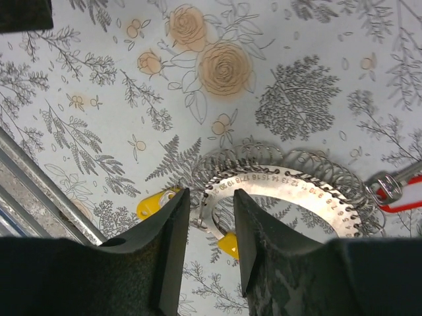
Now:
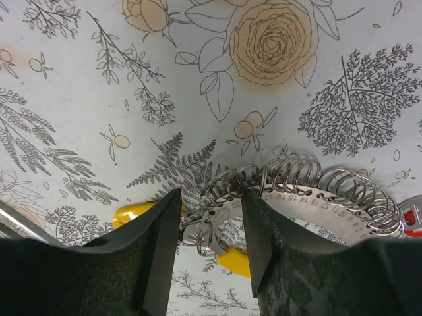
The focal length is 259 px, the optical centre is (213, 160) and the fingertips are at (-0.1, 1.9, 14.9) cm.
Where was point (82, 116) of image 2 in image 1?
[117, 130]
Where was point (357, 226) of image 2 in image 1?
[331, 202]
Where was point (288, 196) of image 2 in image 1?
[261, 176]
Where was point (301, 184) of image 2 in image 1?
[269, 164]
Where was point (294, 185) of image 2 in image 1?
[264, 166]
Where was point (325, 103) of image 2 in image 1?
[270, 101]
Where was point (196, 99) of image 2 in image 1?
[184, 110]
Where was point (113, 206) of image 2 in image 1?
[137, 198]
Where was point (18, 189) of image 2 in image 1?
[78, 188]
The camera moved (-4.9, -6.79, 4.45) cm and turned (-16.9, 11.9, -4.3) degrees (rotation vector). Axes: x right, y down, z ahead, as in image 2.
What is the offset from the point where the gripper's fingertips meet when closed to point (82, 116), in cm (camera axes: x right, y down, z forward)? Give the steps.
In image 1: (117, 130)
Lens distortion: small
Without the rotation = (117, 130) rotated by (16.9, -11.9, 4.3) degrees = (43, 27)
Shift in y = 27 − 116 = -89 px
Pixels from centre = 27 − 160 = -133 px
Depth = (focal length × move down − pixels from centre × move ahead) / shift = (259 × (-6.79) − (-133) × 4.45) / (-89) = (-1758.61 − (-591.85)) / (-89) = -1166.76 / (-89) = 13.1 cm
Right of the camera = (x − centre x) × depth / focal length = (82 − 213) × 13.1 / 259 = -6.6 cm
Down from the camera = (y − centre y) × depth / focal length = (116 − 160) × 13.1 / 259 = -2.2 cm
Offset = (right, down, depth) − fingertips = (-6.6, -2.2, 13.1) − (-0.1, 1.9, 14.9) = (-6.5, -4.1, -1.8) cm
If I closed now, would that point be between the fingertips? no
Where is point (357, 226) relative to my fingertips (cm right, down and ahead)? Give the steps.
In image 1: (331, 202)
Lens distortion: small
Without the rotation = (331, 202) rotated by (16.9, -11.9, 4.3) degrees = (270, 131)
Shift in y = 131 − 226 = -95 px
Pixels from centre = 131 − 160 = -29 px
Depth = (focal length × move down − pixels from centre × move ahead) / shift = (259 × (-6.79) − (-29) × 4.45) / (-95) = (-1758.61 − (-129.05)) / (-95) = -1629.56 / (-95) = 17.2 cm
Right of the camera = (x − centre x) × depth / focal length = (357 − 213) × 17.2 / 259 = 9.6 cm
Down from the camera = (y − centre y) × depth / focal length = (226 − 160) × 17.2 / 259 = 4.4 cm
Offset = (right, down, depth) − fingertips = (9.6, 4.4, 17.2) − (-0.1, 1.9, 14.9) = (9.7, 2.5, 2.3) cm
If I closed now, would that point be between the fingertips? no
